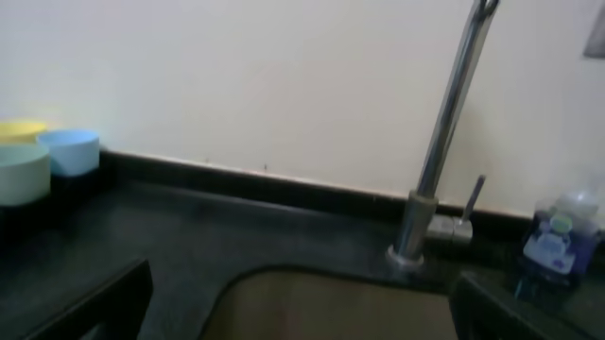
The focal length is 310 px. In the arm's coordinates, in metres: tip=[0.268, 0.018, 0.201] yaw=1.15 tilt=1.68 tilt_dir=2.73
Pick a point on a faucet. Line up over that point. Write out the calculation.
Faucet: pixel (421, 222)
Where the gripper would land: below the picture
Offset right in the picture ≈ 0.165 m
Offset up in the picture ≈ 0.272 m
Picture right, in the arm's axes = (cos(yaw), sin(yaw)) = (cos(1.15), sin(1.15)) = (0.408, 0.913)
Picture up, in the arm's axes = (-sin(yaw), cos(yaw)) = (-0.913, 0.408)
Move = offset right × picture right + offset up × picture up = 0.165 × (0.408, 0.913) + 0.272 × (-0.913, 0.408) = (-0.181, 0.262) m
Target = tip + move = (0.268, 0.018) + (-0.181, 0.262) = (0.087, 0.280) m
Distance to move = √((-0.181)² + 0.262²) = 0.318 m
Lined up before the move (within 0.02 m)? 0.318 ≥ 0.02, so no
